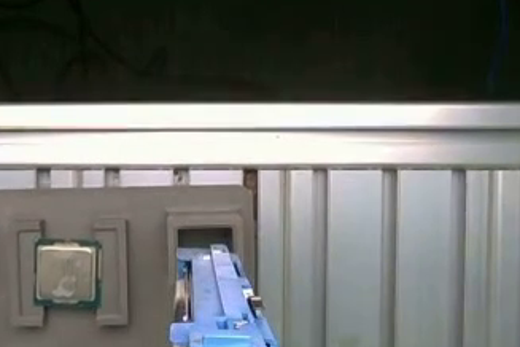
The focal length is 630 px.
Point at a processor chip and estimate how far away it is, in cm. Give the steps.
Location: (67, 261)
Edges: (65, 304), (67, 241)
Span in pixels = √((67 − 65)² + (304 − 241)²) = 63 px
Real span ≈ 3.5 cm
Depth = focal length × real span / span in pixels = 630 × 3.5 / 63 = 35.0 cm
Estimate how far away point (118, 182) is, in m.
0.363
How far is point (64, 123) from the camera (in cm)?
36.2
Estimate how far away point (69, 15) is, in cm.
118.4
